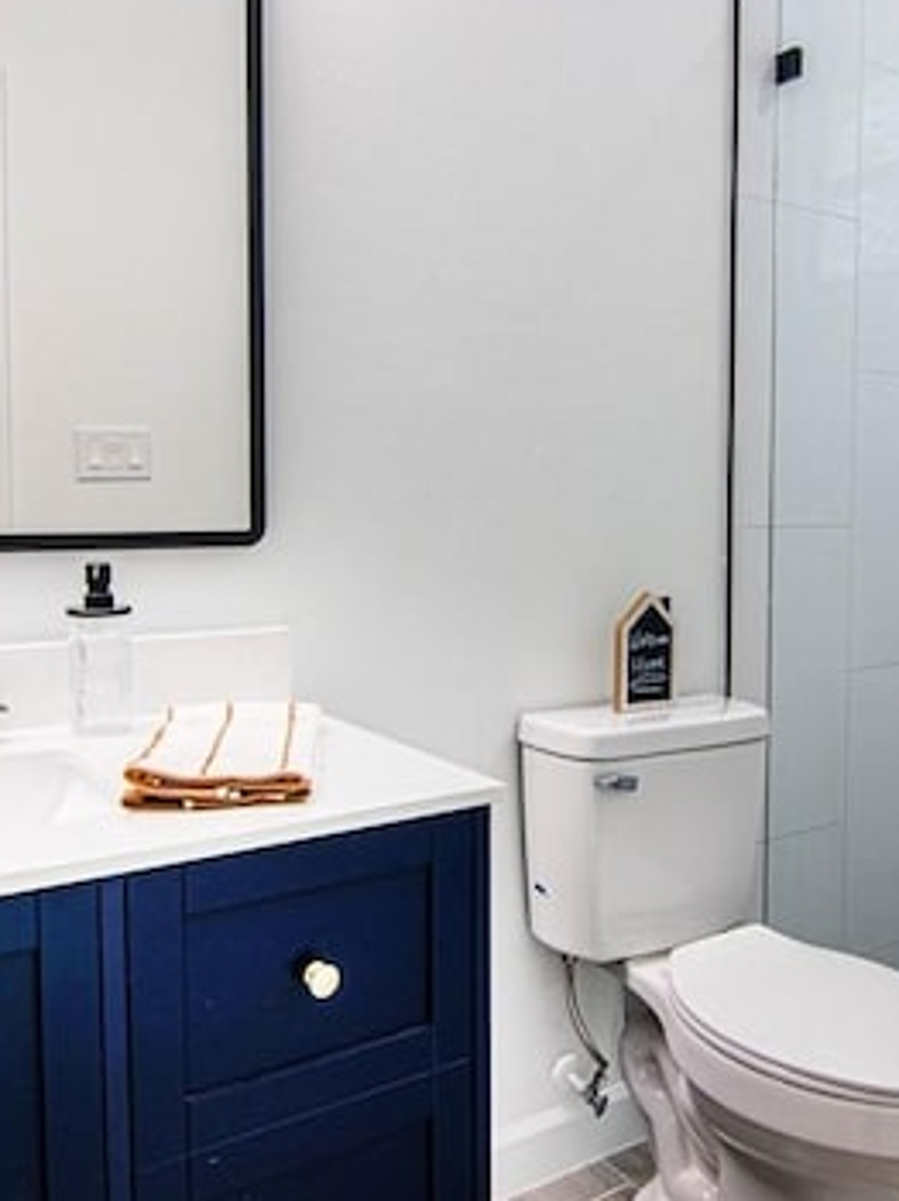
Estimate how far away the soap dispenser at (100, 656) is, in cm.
136.2
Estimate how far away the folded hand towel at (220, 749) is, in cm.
114.4
